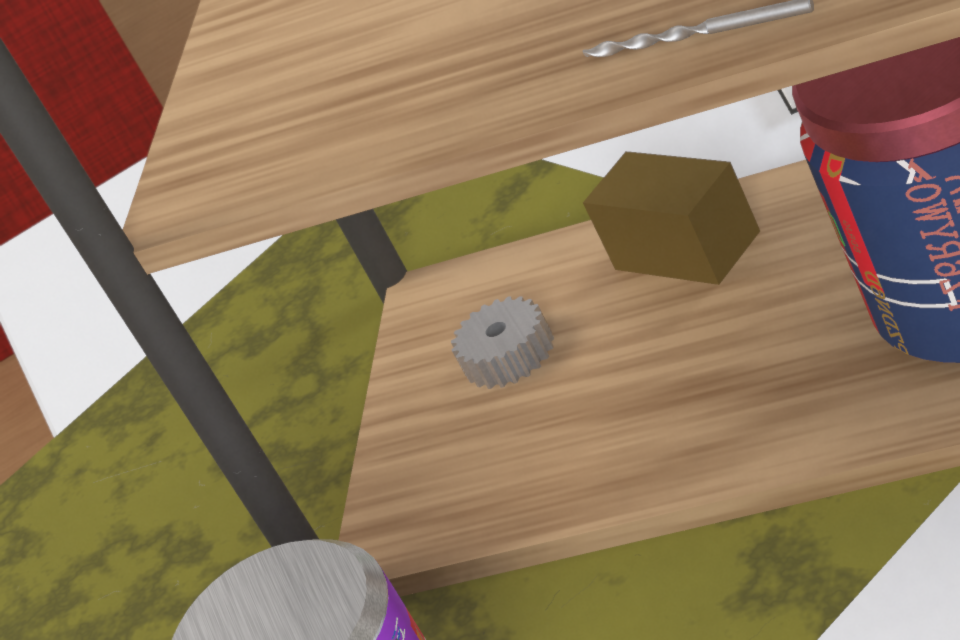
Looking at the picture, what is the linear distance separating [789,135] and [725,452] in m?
0.185

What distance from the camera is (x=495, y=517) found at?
31.20 inches

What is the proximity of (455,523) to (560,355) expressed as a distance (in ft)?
0.272

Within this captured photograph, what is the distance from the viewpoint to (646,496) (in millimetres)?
770

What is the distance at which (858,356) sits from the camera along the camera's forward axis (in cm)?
77.9

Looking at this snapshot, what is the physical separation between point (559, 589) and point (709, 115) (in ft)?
0.834

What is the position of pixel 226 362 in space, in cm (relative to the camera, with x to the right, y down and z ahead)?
(-10.3, 1.7, 94.9)

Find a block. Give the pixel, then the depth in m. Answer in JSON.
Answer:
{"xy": [672, 216], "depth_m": 0.827}

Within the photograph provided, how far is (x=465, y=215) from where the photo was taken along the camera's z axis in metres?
0.959

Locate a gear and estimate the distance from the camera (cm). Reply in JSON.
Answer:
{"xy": [502, 342], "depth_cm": 84.4}

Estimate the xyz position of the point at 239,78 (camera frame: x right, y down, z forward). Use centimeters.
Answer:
(-7.9, -7.9, 76.8)

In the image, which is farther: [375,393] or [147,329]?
[375,393]

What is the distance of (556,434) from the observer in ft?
2.667

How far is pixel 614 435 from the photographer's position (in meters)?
0.800

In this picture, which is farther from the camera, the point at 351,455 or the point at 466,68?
the point at 351,455

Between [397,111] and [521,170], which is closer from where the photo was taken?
[397,111]

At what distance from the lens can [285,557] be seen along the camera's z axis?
63.5 cm

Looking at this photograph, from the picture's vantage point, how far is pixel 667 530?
2.507ft

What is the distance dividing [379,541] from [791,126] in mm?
242
